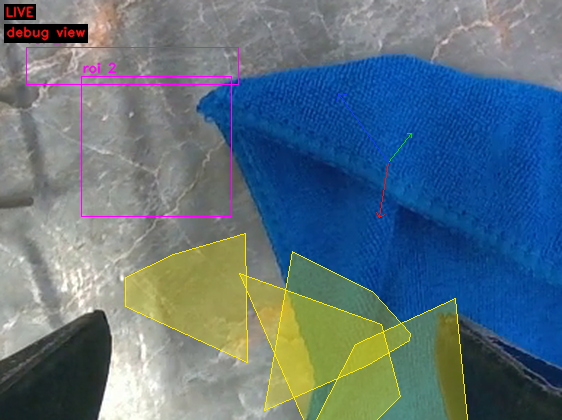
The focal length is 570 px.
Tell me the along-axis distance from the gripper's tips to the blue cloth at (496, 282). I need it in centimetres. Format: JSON {"result_cm": 2}
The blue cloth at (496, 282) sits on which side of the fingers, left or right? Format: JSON {"result": "right"}
